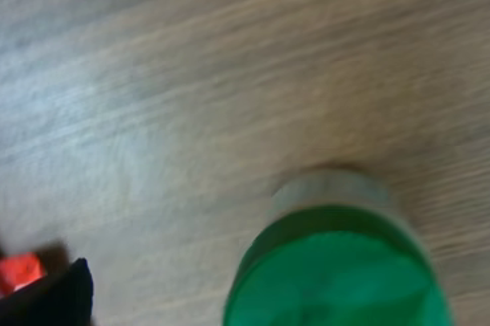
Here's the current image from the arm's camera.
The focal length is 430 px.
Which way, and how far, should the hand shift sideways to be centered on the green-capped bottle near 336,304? It comes to 0.010 m to the right.
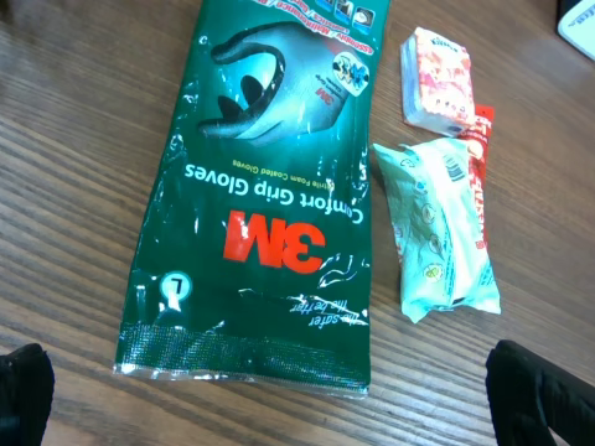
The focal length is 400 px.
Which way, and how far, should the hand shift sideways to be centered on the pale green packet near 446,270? It comes to 0.103 m to the right.
